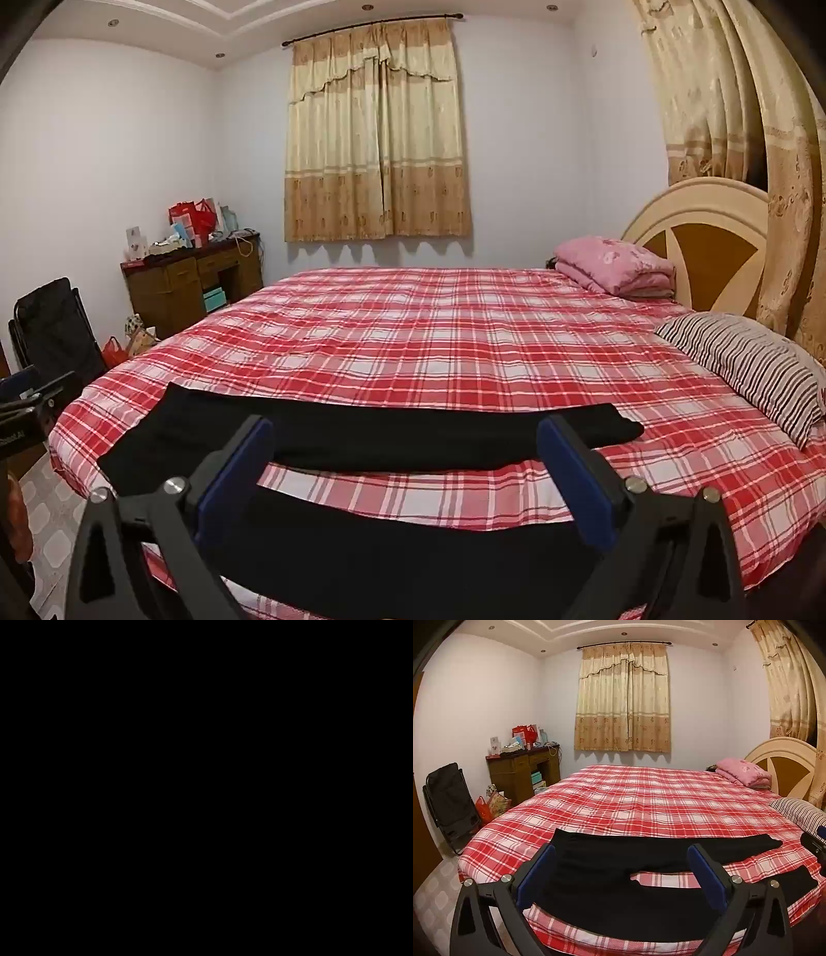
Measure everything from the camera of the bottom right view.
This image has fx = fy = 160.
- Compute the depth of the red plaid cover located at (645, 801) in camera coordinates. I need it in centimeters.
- Somewhere near 82.4 centimeters.
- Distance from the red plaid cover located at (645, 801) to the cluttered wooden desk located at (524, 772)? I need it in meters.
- roughly 1.729 meters
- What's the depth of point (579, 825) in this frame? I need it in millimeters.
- 583 millimeters from the camera.
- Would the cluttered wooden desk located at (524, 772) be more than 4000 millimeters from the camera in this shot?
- No
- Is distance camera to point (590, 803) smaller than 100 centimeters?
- Yes
